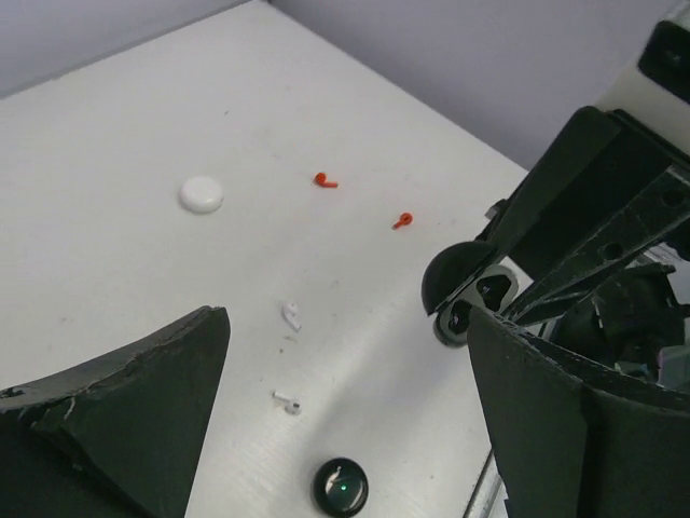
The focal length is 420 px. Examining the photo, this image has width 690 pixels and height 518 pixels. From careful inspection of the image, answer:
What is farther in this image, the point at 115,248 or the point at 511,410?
the point at 115,248

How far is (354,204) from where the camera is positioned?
0.565 metres

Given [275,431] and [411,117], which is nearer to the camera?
[275,431]

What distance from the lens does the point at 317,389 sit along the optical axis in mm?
424

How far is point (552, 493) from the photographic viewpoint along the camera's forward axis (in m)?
0.084

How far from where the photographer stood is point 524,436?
0.323 feet

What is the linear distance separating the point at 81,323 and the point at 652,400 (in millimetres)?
451

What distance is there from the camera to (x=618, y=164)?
206mm

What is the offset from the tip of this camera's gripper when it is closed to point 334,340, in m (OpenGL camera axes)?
(-0.012, -0.065, -0.307)

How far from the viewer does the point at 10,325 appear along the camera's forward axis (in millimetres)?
383

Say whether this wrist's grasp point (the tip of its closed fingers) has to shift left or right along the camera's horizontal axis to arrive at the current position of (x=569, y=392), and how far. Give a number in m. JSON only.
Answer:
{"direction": "right", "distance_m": 0.042}

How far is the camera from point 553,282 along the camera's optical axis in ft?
0.682

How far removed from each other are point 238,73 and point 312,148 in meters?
0.180

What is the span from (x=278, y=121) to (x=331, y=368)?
37.0 cm

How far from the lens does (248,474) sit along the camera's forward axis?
0.368 m

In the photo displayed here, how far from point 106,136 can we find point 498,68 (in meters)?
0.580

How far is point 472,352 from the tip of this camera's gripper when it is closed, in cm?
4.5

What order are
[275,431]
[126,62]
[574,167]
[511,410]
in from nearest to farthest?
[511,410] → [574,167] → [275,431] → [126,62]

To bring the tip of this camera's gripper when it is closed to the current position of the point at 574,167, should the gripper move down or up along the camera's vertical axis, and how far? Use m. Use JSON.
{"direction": "up", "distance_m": 0.065}

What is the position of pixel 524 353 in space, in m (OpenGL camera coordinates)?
(0.042, -0.021, -0.098)

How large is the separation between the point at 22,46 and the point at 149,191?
24.6 cm

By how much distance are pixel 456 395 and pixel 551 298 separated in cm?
26.4

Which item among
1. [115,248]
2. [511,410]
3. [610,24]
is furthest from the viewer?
[610,24]

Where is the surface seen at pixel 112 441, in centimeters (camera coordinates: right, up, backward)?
(-4.4, -3.4, -7.9)

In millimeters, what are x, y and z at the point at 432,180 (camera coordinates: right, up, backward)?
(130, 123, -630)

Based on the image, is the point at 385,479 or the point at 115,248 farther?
the point at 115,248

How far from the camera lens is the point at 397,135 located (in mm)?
664
